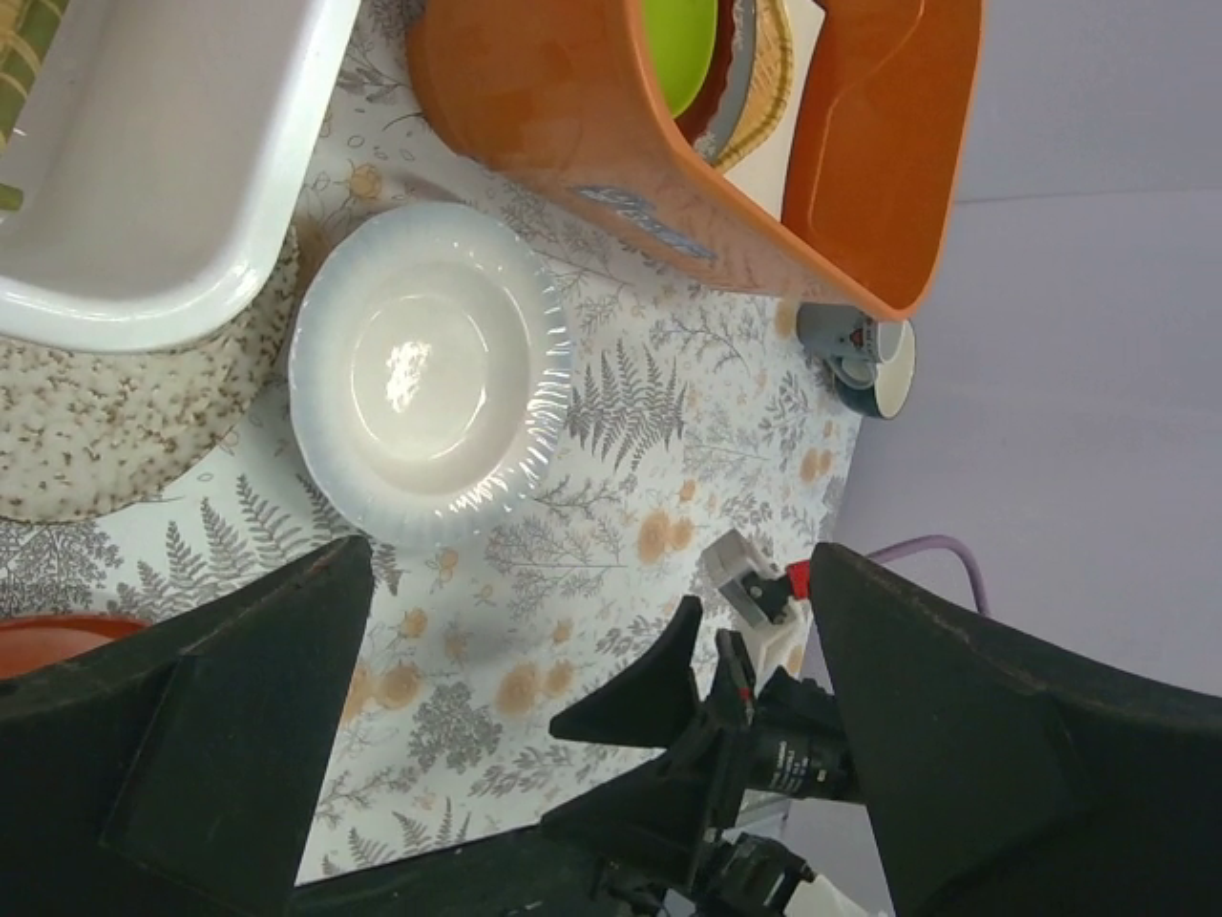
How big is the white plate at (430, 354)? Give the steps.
Physical span ≈ 17.7 cm
Edges: (429, 203), (429, 545)
Apparent span = 545 - 203 = 342 px
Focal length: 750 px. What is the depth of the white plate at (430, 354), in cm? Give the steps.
Distance from the camera = focal length * physical span / apparent span = 750 * 17.7 / 342 = 38.8 cm
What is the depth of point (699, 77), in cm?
44.1
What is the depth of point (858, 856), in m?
0.883
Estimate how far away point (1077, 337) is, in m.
0.832
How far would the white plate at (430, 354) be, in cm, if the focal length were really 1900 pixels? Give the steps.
Distance from the camera = focal length * physical span / apparent span = 1900 * 17.7 / 342 = 98.3 cm
